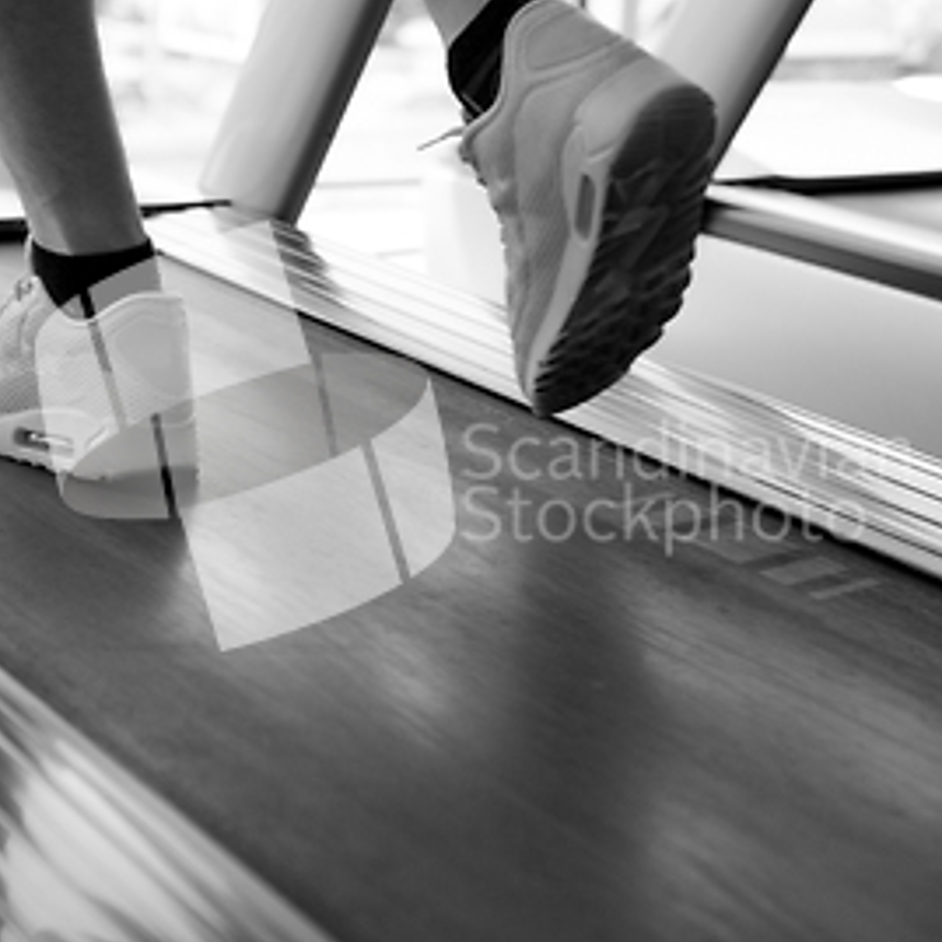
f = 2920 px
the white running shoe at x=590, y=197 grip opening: 12 cm
